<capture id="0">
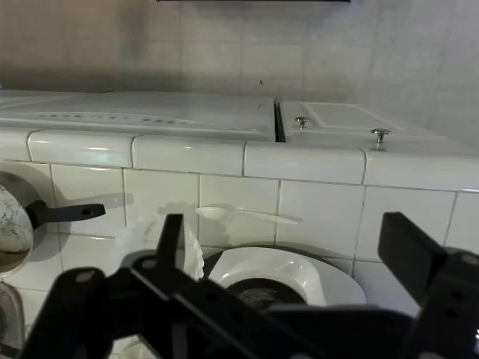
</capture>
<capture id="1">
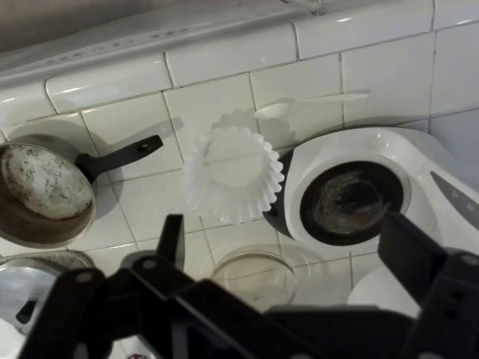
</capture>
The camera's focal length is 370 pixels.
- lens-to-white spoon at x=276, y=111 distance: 47.6 cm.
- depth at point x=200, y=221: 56.1 cm.
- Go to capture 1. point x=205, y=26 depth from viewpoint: 51.4 cm.
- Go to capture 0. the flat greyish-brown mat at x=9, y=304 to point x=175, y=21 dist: 106.7 cm.
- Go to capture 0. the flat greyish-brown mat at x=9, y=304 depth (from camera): 59.0 cm.
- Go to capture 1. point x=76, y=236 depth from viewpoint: 49.1 cm.
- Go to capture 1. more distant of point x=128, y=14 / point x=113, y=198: Point x=128, y=14.
